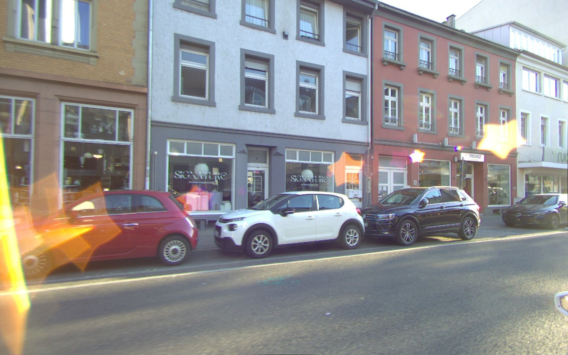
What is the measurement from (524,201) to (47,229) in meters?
17.2

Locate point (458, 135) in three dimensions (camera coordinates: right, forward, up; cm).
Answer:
(969, 1636, 240)

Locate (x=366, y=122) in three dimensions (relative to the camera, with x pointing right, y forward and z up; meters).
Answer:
(3.73, 13.45, 2.52)

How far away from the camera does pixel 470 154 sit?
16.5 metres

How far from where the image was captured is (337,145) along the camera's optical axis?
12795 mm

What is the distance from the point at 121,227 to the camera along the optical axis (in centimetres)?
550

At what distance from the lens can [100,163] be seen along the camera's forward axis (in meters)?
16.8

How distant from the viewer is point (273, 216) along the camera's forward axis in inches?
264

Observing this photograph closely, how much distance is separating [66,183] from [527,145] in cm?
2526

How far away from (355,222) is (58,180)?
870 centimetres

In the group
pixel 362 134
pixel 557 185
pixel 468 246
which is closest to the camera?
pixel 468 246

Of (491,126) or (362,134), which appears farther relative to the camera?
(491,126)

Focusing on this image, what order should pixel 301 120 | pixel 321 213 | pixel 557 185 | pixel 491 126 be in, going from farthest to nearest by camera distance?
pixel 557 185 > pixel 491 126 > pixel 301 120 > pixel 321 213

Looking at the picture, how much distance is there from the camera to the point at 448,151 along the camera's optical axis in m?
16.0

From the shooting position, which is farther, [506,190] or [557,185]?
[557,185]

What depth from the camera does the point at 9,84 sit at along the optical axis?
315 inches

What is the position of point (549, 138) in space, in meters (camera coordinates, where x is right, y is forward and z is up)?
(18.80, 20.79, 2.82)

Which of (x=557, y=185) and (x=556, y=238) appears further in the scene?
(x=557, y=185)

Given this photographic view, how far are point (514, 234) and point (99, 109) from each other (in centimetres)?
1542

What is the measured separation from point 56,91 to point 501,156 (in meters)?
22.4

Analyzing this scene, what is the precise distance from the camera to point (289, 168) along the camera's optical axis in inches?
685

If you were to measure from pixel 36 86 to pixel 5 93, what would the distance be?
2.40 ft

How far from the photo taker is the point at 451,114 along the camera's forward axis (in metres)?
16.8
